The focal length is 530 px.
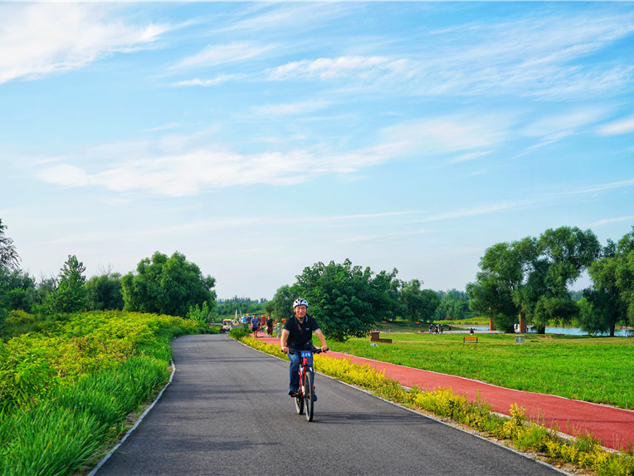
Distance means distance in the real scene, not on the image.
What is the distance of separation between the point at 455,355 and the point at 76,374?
61.0 ft

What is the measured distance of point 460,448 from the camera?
735cm

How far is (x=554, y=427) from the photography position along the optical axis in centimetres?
802

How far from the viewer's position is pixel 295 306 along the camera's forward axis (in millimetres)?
10355

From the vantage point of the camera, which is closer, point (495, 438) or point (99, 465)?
point (99, 465)

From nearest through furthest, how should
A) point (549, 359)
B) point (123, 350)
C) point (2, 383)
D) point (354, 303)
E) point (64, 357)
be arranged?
point (2, 383), point (64, 357), point (123, 350), point (549, 359), point (354, 303)

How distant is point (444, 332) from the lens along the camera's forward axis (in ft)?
242

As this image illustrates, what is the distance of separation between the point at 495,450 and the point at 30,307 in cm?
7664

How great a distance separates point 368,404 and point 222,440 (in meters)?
4.14

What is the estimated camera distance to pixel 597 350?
3144 centimetres

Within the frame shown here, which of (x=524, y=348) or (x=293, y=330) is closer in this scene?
(x=293, y=330)

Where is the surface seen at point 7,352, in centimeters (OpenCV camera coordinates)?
(-489, 181, 838)

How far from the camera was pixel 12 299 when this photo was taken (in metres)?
68.3

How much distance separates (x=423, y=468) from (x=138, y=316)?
156ft

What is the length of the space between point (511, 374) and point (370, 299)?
14.1m

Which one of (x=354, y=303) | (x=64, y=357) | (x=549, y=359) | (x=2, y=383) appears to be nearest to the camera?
(x=2, y=383)

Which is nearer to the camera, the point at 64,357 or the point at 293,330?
the point at 293,330

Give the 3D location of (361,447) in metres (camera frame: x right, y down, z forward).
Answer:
(0.61, 2.88, 7.34)

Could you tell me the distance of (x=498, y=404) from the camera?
11126mm

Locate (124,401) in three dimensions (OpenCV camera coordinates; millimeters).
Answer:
(-3507, 2973, 9651)

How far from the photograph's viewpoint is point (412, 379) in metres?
15.3

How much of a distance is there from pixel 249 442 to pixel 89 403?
266 cm

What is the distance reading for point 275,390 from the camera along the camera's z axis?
1349cm
